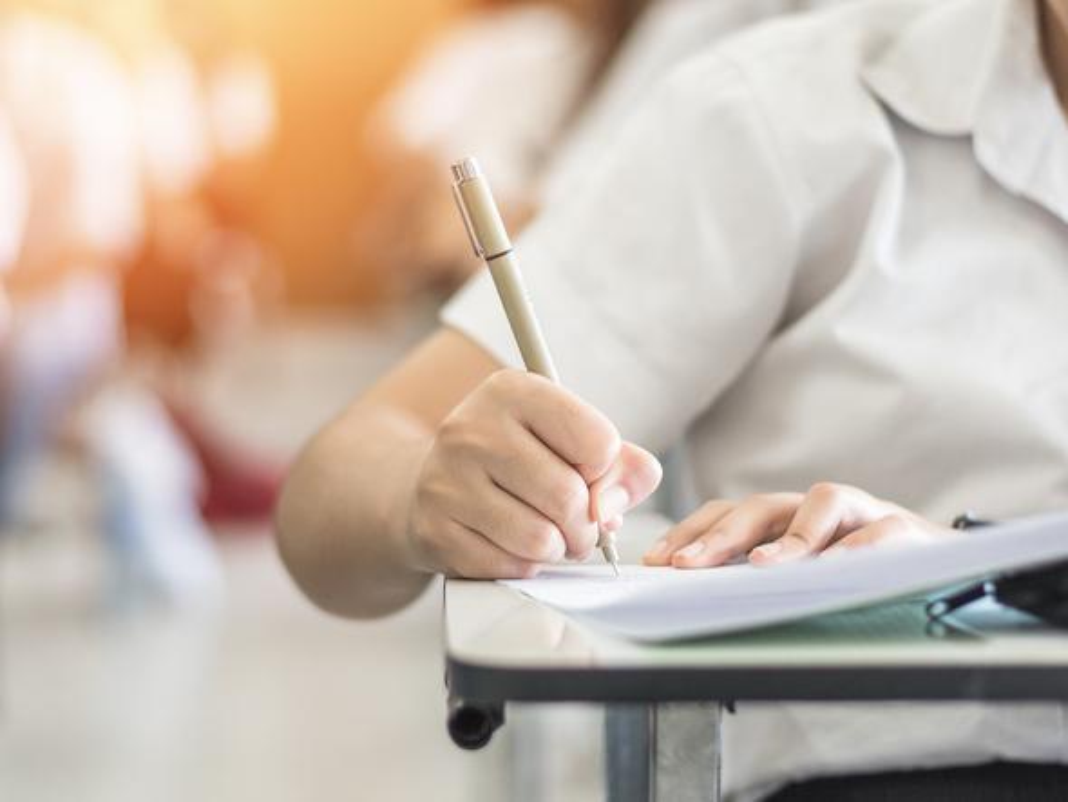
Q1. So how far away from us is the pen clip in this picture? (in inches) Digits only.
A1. 39.8

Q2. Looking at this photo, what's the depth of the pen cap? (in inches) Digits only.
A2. 39.6

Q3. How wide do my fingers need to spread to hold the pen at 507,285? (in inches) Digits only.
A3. 0.4

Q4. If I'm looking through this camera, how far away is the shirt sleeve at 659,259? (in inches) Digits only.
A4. 47.5

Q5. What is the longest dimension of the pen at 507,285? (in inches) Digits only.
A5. 5.8

